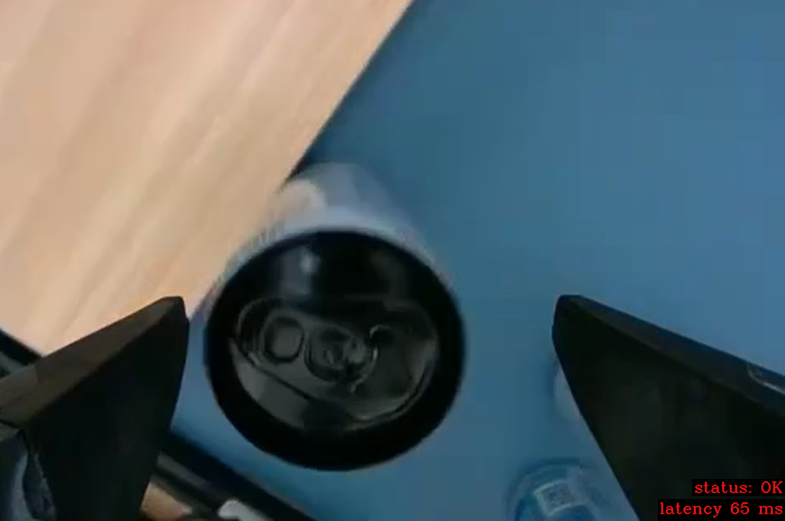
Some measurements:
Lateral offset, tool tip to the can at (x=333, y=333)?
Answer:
8 millimetres left
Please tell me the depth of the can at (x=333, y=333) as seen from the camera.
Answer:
106 millimetres
